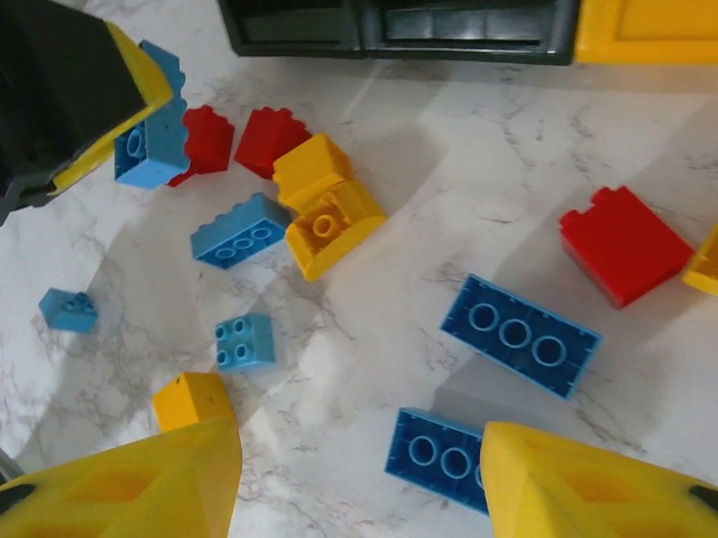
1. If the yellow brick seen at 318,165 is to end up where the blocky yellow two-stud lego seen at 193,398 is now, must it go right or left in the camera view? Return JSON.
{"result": "left"}
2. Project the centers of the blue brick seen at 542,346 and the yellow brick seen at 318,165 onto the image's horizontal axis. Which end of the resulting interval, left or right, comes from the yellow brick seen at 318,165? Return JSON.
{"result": "left"}
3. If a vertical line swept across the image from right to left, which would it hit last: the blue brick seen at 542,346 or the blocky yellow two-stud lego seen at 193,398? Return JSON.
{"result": "the blocky yellow two-stud lego"}
